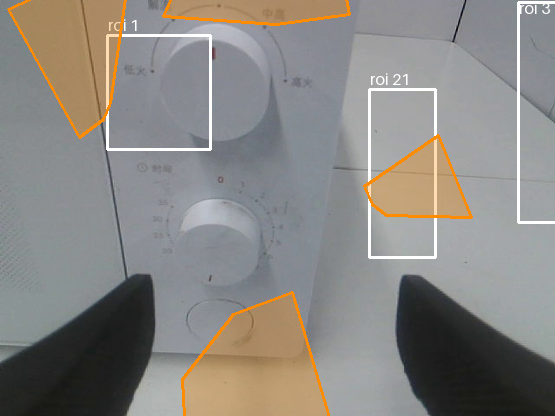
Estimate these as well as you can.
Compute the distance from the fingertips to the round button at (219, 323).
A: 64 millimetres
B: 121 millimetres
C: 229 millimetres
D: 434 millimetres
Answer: B
